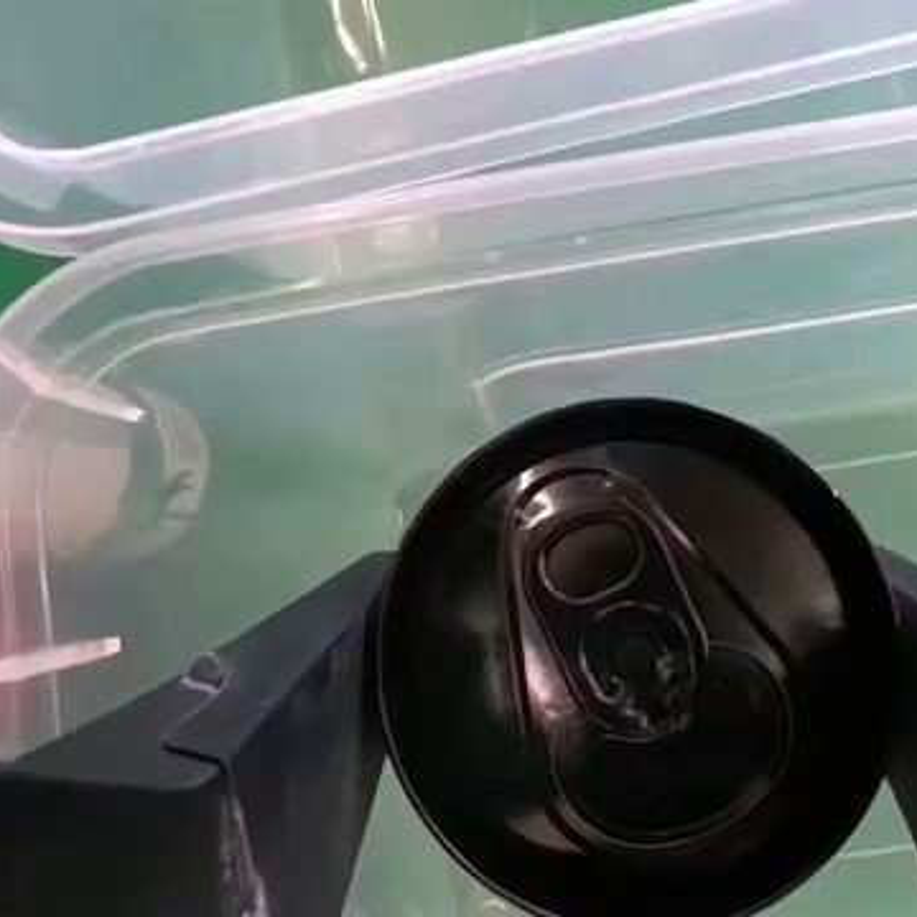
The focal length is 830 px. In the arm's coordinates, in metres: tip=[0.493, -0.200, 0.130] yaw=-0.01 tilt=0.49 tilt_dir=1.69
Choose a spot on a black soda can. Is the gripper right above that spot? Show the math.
Black soda can: at (632, 625)
Going straight down, the gripper lands at: (639, 598)
Error right in the image ≈ -0.002 m
Error up in the image ≈ -0.002 m
Image right, in the arm's axes = (cos(yaw), sin(yaw)) = (cos(-0.01), sin(-0.01)) = (1.000, -0.010)
Image up, in the arm's axes = (-sin(yaw), cos(yaw)) = (0.010, 1.000)
Move = error right * image right + error up * image up = -0.002 * (1.000, -0.010) + (-0.002) * (0.010, 1.000) = (-0.002, -0.002) m
Goal = tip + move = (0.493, -0.200) + (-0.002, -0.002) = (0.491, -0.202) m
Distance to move = sqrt((-0.002)^2 + (-0.002)^2) = 0.003 m
Lined up (within 0.02 m)? 0.003 < 0.02, so yes
